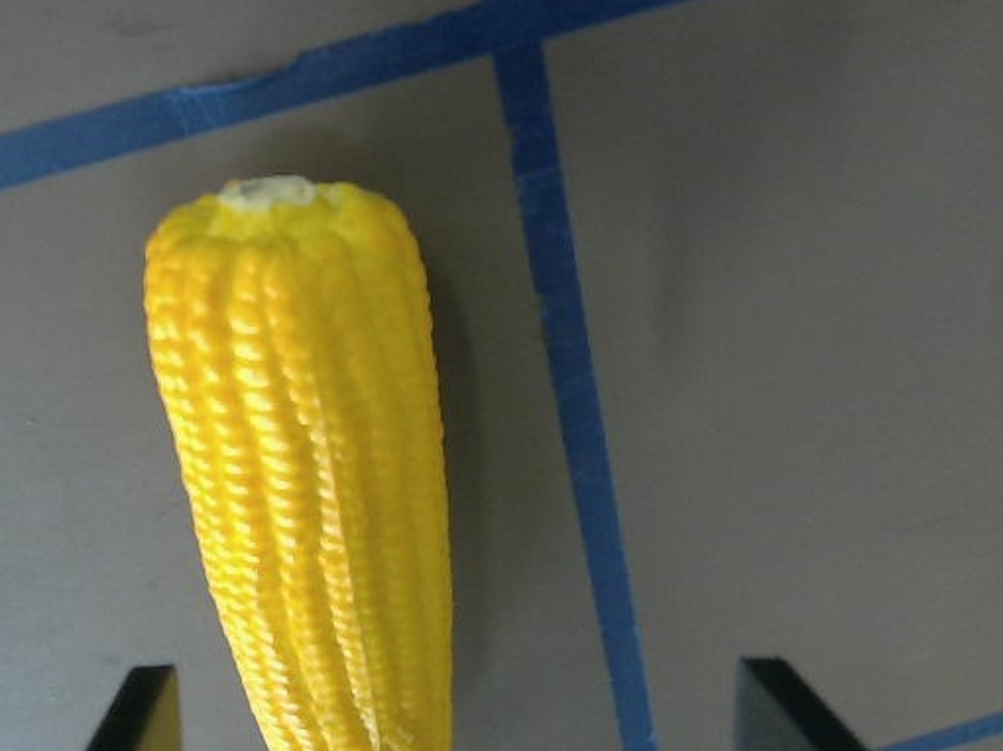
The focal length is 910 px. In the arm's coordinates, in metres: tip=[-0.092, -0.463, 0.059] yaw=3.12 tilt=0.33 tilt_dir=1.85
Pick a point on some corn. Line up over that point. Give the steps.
Corn: at (288, 305)
Spot straight below the gripper: (429, 600)
Error right in the image ≈ -0.025 m
Error up in the image ≈ 0.065 m
Image right, in the arm's axes = (cos(yaw), sin(yaw)) = (cos(3.12), sin(3.12)) = (-1.000, 0.022)
Image up, in the arm's axes = (-sin(yaw), cos(yaw)) = (-0.022, -1.000)
Move = error right × image right + error up × image up = -0.025 × (-1.000, 0.022) + 0.065 × (-0.022, -1.000) = (0.024, -0.066) m
Goal = tip + move = (-0.092, -0.463) + (0.024, -0.066) = (-0.068, -0.529) m
Distance to move = √(0.024² + (-0.066)²) = 0.070 m
Lined up already (within 0.02 m)? 0.070 ≥ 0.02, so no
